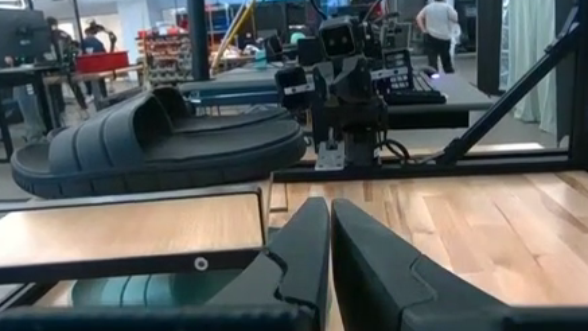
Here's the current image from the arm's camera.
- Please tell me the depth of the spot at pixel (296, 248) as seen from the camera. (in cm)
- 7.7 centimetres
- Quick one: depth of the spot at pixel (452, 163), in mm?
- 615 millimetres
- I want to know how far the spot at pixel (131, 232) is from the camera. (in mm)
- 279 millimetres
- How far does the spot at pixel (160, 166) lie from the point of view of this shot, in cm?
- 34.0 centimetres
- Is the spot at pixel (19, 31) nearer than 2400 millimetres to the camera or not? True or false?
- false
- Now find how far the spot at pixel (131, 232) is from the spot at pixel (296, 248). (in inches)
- 9.0 inches
